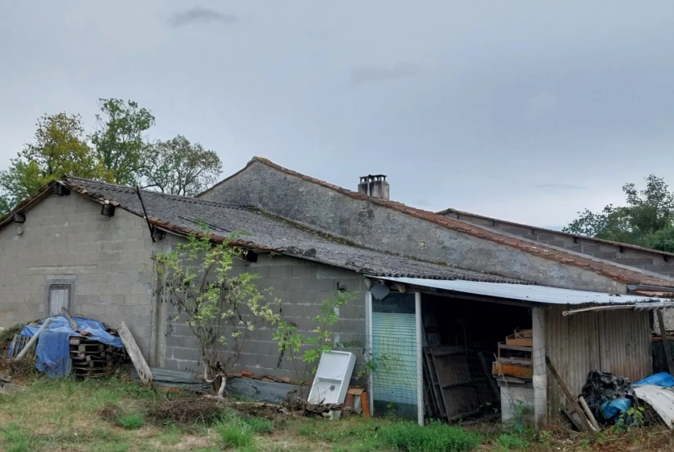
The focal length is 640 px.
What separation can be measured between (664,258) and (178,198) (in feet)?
45.6

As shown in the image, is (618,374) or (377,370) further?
(618,374)

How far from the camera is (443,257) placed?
53.7 feet

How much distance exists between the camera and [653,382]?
39.3 feet

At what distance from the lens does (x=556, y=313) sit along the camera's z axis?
387 inches

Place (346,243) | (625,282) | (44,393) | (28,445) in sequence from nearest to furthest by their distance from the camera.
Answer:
(28,445)
(44,393)
(625,282)
(346,243)

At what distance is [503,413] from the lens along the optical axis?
9507 millimetres

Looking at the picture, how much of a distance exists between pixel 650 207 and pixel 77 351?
3948 centimetres

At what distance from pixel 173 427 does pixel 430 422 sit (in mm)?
3700

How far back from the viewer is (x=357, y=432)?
8939 mm

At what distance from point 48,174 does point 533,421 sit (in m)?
28.7

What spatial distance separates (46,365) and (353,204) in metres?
9.09

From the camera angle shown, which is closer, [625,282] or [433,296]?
[433,296]

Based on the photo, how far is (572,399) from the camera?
373 inches

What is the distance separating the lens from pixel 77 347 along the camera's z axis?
12.8 metres

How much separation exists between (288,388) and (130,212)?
5647 millimetres

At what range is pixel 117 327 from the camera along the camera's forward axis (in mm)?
13731

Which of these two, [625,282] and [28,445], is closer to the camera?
[28,445]

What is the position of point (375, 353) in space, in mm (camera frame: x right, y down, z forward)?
(613, 2039, 10243)

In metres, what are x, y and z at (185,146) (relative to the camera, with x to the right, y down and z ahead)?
(-9.49, -4.97, 39.55)

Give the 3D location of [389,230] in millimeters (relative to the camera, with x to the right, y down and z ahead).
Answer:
(1428, 120, 17516)

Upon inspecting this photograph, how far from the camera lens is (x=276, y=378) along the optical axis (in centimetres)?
1125

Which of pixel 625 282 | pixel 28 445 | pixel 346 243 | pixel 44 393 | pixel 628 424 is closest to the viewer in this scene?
pixel 28 445
